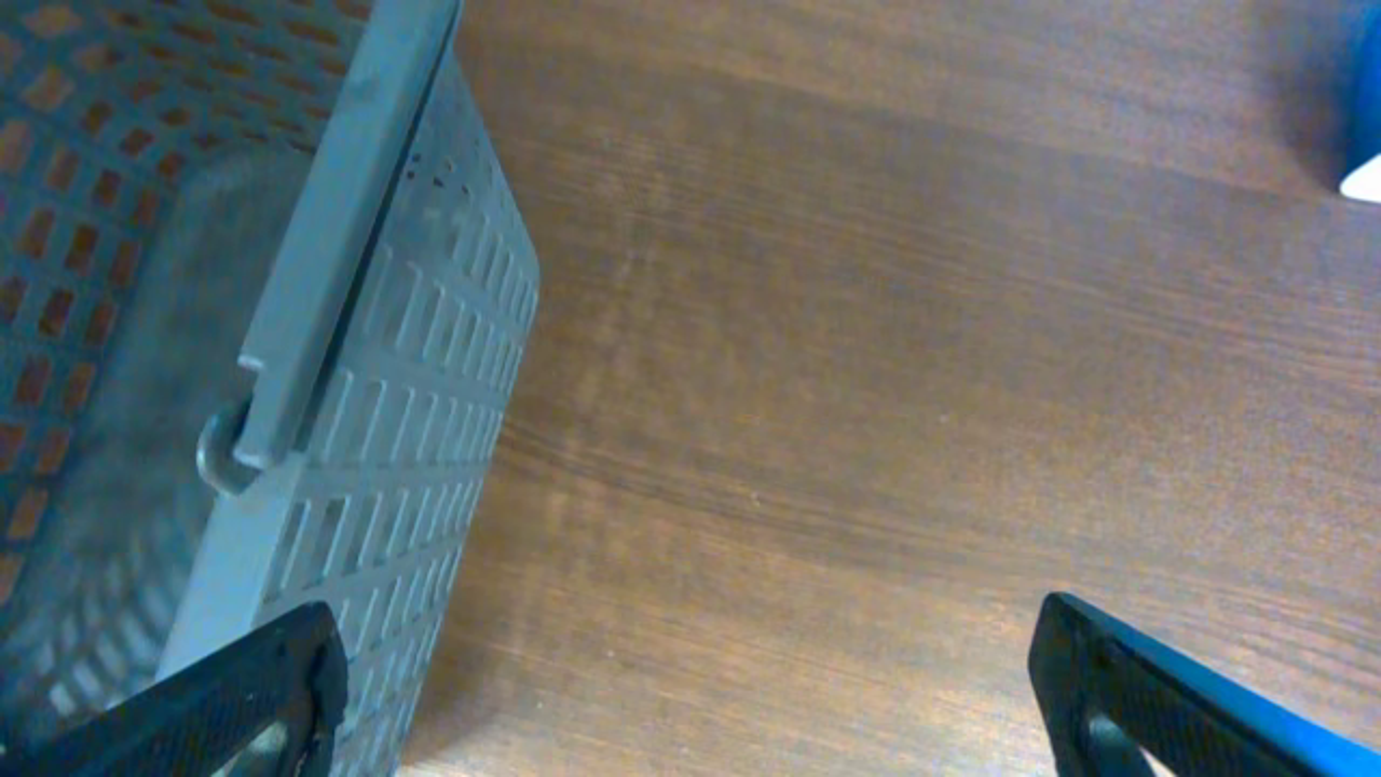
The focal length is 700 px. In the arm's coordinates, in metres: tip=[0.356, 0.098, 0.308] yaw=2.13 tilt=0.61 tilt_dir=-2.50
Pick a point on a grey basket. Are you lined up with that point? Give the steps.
Grey basket: pixel (262, 219)
Where the gripper would land, going straight down: (721, 531)
Error right in the image ~ -0.280 m
Error up in the image ~ 0.182 m
Image right, in the arm's axes = (cos(yaw), sin(yaw)) = (cos(2.13), sin(2.13)) = (-0.531, 0.848)
Image up, in the arm's axes = (-sin(yaw), cos(yaw)) = (-0.848, -0.531)
Move = error right * image right + error up * image up = -0.280 * (-0.531, 0.848) + 0.182 * (-0.848, -0.531) = (-0.006, -0.334) m
Goal = tip + move = (0.356, 0.098) + (-0.006, -0.334) = (0.350, -0.236) m
Length of the move = sqrt((-0.006)**2 + (-0.334)**2) = 0.334 m
Lined up (within 0.02 m)? 0.334 >= 0.02, so no
